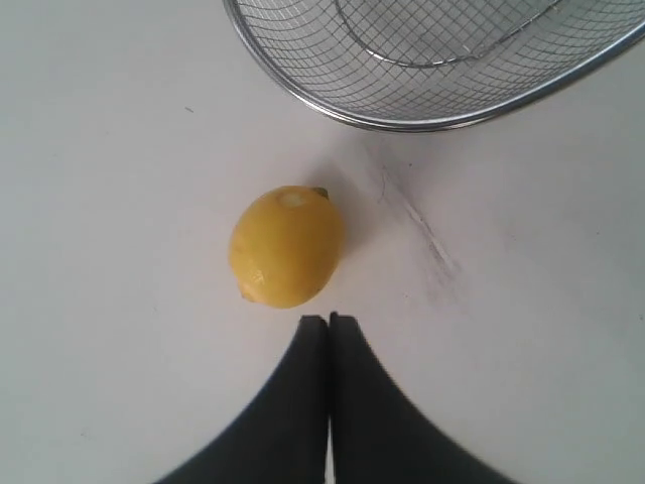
A string stretched from the lemon at (286, 247) to the spot at (595, 238) would measure 16 cm.
In the comparison between the lemon at (286, 247) and the spot at (639, 29), the closer to the camera is the spot at (639, 29).
Depth-wise, the spot at (595, 238) exceeds the spot at (255, 450) by 20 cm.
Depth-wise, of the spot at (346, 254) and the spot at (393, 450), the nearer is the spot at (393, 450).
